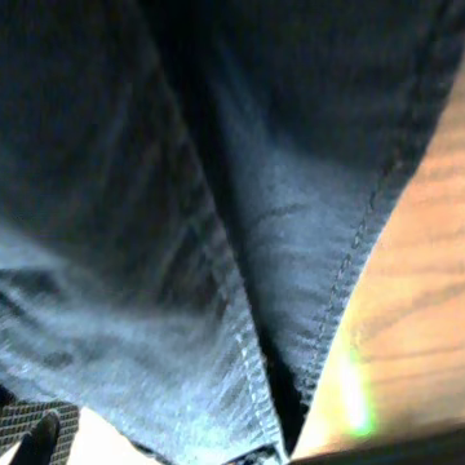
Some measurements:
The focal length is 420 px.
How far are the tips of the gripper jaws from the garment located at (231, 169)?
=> 5.5 centimeters
